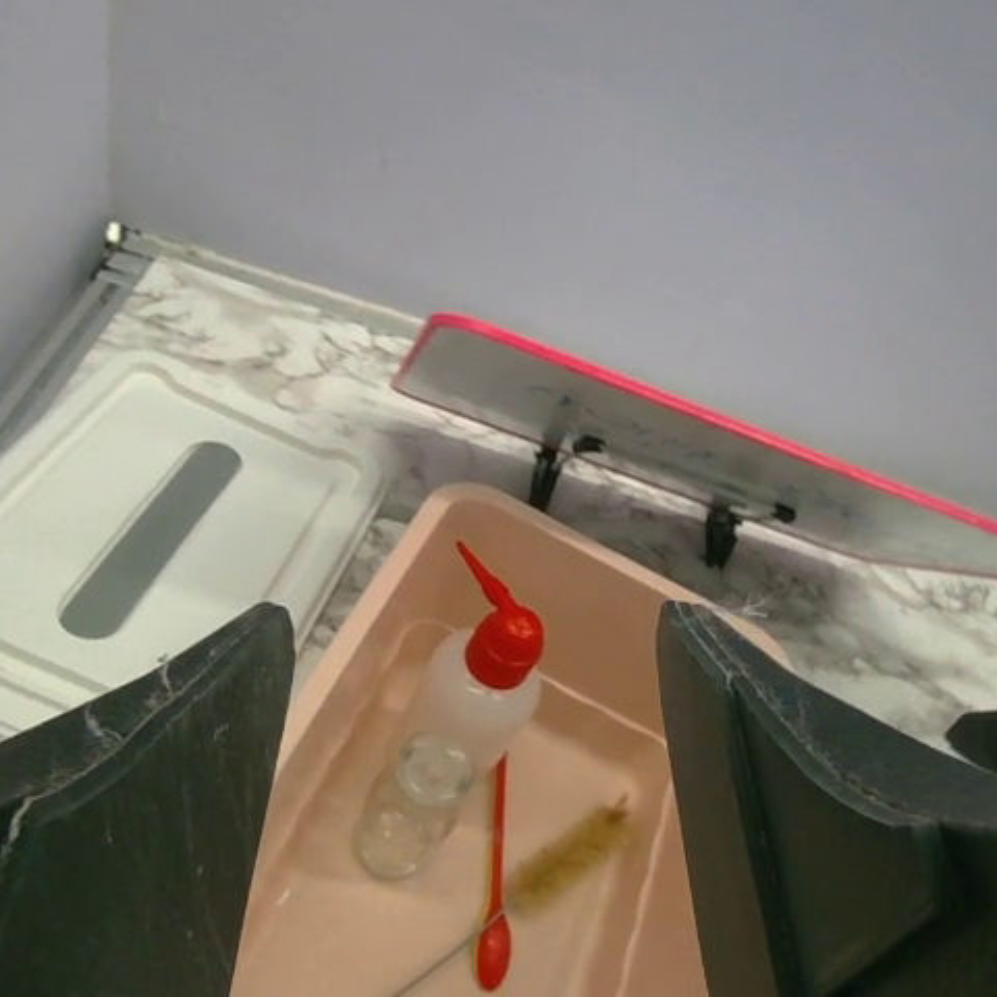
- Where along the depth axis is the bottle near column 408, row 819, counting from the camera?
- 42.6 cm
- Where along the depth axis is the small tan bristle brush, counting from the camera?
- 51.3 cm
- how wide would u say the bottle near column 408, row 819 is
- 4.2 cm
